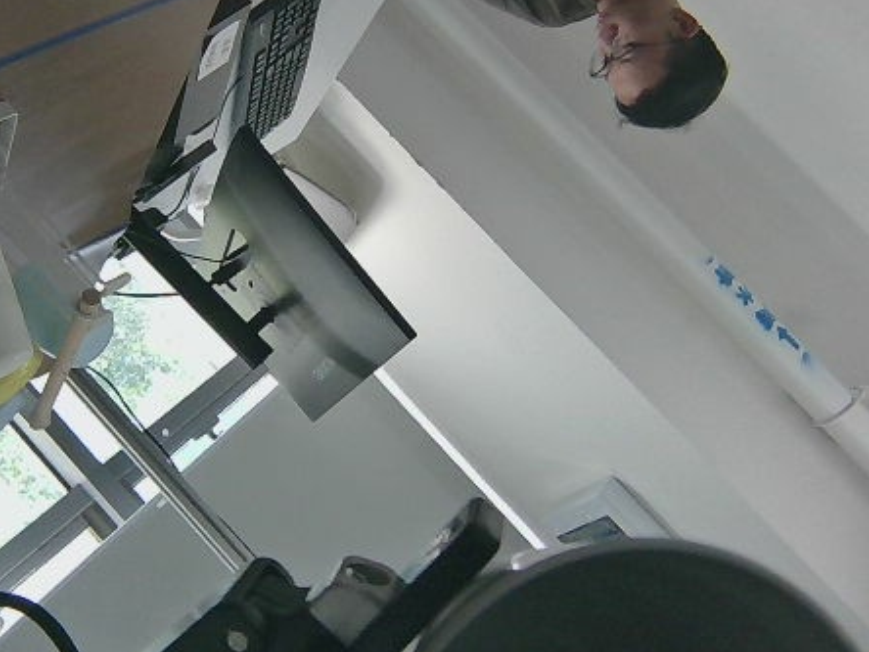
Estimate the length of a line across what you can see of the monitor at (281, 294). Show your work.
Actual size ~ 31.4 cm
Edge pixels: (208, 207), (356, 384)
Size in the image = sqrt((356 - 208)**2 + (384 - 207)**2) = 231 px
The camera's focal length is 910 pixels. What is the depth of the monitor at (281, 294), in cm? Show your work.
Depth = focal length * actual size / size in the image = 910 * 31.4 / 231 = 123.7 cm
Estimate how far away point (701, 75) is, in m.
1.64
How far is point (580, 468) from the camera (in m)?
2.61
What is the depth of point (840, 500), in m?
2.39
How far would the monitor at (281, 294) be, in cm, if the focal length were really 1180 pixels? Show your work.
Depth = focal length * actual size / size in the image = 1180 * 31.4 / 231 = 160.4 cm
